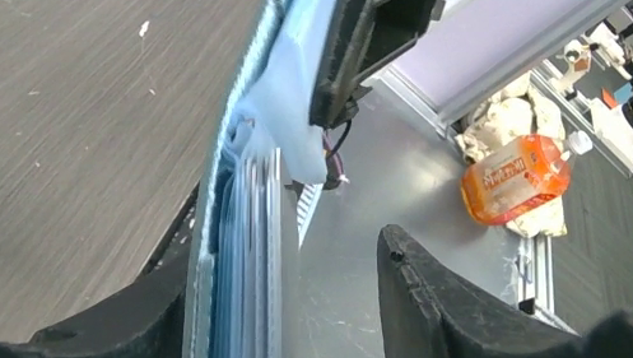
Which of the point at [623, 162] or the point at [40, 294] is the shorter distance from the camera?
the point at [40, 294]
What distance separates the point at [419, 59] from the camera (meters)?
0.92 metres
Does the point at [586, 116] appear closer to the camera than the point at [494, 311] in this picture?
no
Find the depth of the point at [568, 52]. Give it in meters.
1.31 metres
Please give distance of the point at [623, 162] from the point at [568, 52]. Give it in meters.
0.33 metres
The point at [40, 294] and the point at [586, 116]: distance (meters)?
1.39 metres
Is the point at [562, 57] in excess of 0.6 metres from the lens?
yes
